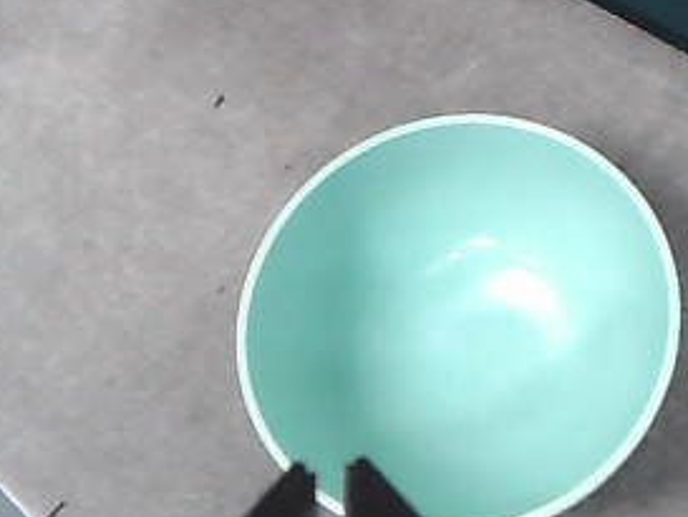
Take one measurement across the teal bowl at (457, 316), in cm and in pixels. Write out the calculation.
Physical span ≈ 11.7 cm
Opposite edges: (247, 271), (670, 375)
Span in pixels = √((670 - 247)² + (375 - 271)²) = 436 px
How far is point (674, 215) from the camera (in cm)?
35.3
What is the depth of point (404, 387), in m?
0.353
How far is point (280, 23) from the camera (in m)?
0.433
